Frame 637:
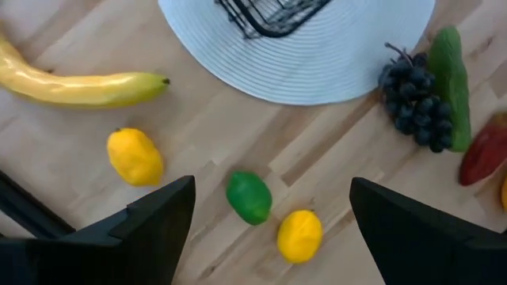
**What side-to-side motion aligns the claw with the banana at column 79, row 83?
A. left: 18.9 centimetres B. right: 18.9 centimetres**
A. left: 18.9 centimetres

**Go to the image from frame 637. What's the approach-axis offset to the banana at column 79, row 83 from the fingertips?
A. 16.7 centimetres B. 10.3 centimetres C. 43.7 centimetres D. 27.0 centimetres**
A. 16.7 centimetres

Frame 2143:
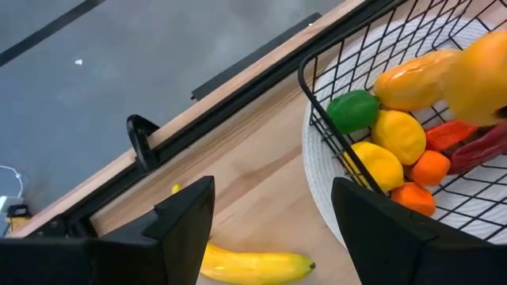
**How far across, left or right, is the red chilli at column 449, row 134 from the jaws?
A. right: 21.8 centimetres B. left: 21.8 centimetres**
A. right: 21.8 centimetres

